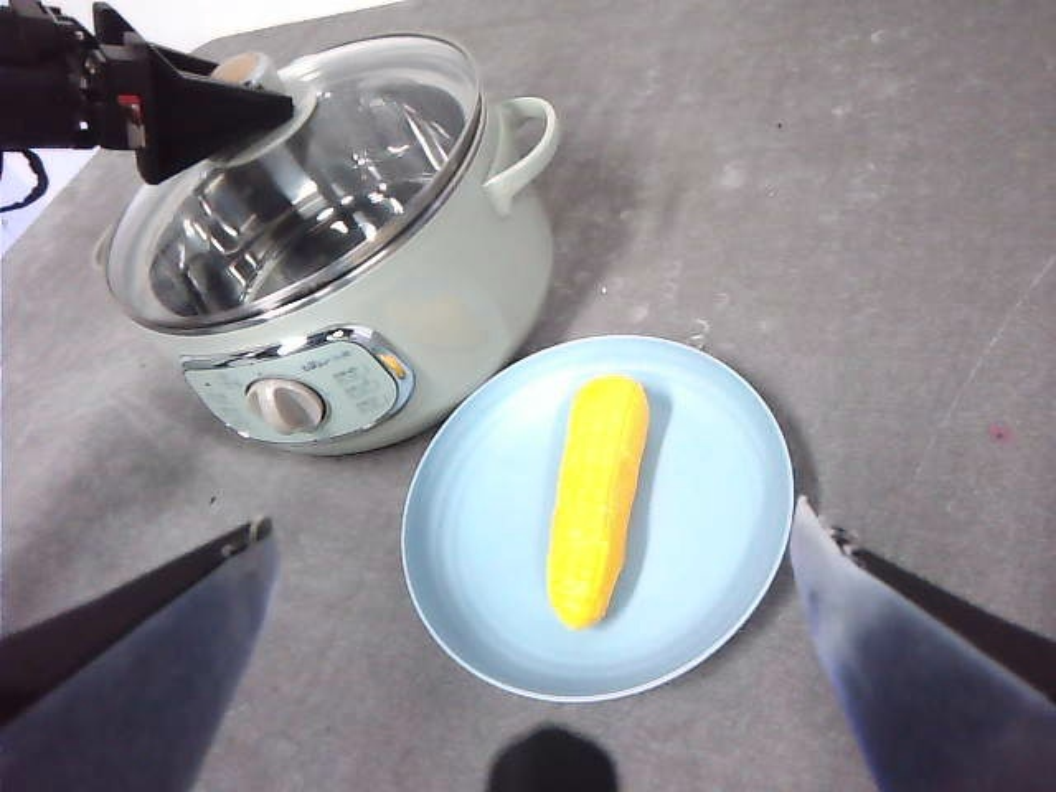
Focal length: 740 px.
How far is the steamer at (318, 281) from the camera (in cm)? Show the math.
True span ≈ 24.7 cm
Edges: (222, 421), (473, 57)
Span in the image = √((473 - 222)² + (421 - 57)²) = 442 px
Distance from the camera = focal length · true span / span in the image = 740 · 24.7 / 442 = 41.4 cm
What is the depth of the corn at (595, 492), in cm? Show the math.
True span ≈ 12.8 cm
Edges: (571, 627), (617, 375)
Span in the image = √((617 - 571)² + (627 - 375)²) = 256 px
Distance from the camera = focal length · true span / span in the image = 740 · 12.8 / 256 = 37.0 cm
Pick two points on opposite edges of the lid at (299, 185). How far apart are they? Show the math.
True span ≈ 23.4 cm
Edges: (140, 321), (459, 51)
Span in the image = √((459 - 140)² + (321 - 51)²) = 418 px
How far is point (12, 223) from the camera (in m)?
0.831
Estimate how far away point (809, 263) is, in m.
0.441
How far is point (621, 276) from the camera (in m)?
0.485
